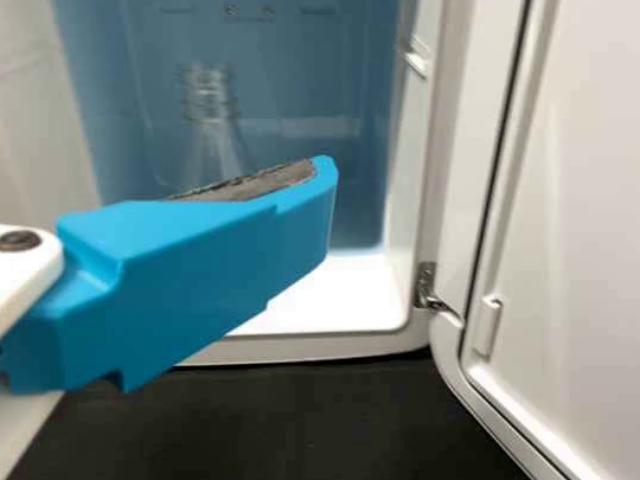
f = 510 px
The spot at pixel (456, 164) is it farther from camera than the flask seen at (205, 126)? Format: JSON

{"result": false}

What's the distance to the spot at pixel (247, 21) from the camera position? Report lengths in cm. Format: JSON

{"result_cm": 42.5}

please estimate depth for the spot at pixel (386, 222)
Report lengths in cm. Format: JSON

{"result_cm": 38.1}

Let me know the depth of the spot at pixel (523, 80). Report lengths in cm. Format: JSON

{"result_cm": 21.0}

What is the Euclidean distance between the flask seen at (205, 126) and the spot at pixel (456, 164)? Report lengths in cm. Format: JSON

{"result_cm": 16.7}

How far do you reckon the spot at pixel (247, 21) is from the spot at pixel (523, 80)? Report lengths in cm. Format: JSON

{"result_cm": 28.2}

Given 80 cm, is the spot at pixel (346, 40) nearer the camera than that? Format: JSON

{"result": true}

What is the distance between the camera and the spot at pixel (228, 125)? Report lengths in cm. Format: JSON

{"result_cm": 34.3}

